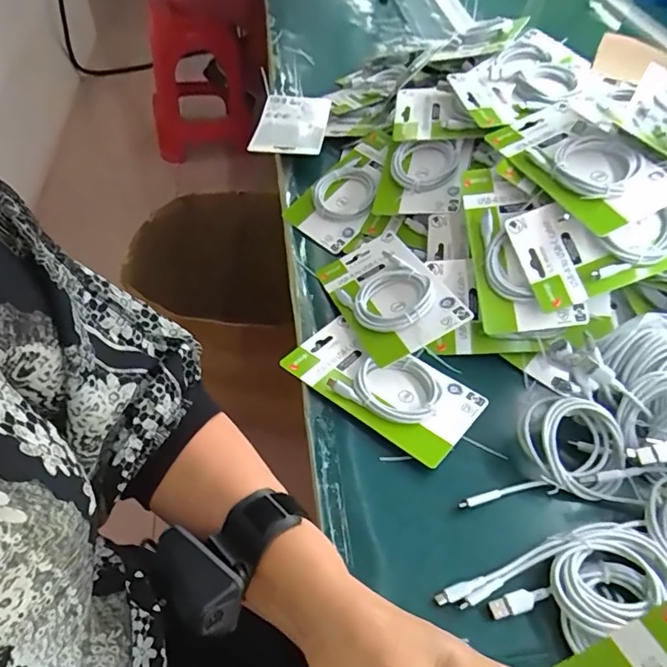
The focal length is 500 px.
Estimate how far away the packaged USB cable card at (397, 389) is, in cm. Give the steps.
Edges: (313, 334), (463, 437)
Real size ~ 17.3 cm
Apparent size = sqrt((463 - 313)**2 + (437 - 334)**2) = 182 px
Depth = focal length * real size / apparent size = 500 * 17.3 / 182 = 47.5 cm
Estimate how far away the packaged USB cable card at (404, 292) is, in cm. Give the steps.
Edges: (362, 244), (426, 346)
Real size ~ 12.5 cm
Apparent size = sqrt((426 - 362)**2 + (346 - 244)**2) = 120 px
Depth = focal length * real size / apparent size = 500 * 12.5 / 120 = 52.1 cm
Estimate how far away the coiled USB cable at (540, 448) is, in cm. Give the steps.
Edges: (459, 507), (635, 501)
Real size ~ 14.2 cm
Apparent size = sqrt((635 - 459)**2 + (507 - 501)**2) = 176 px
Depth = focal length * real size / apparent size = 500 * 14.2 / 176 = 40.3 cm
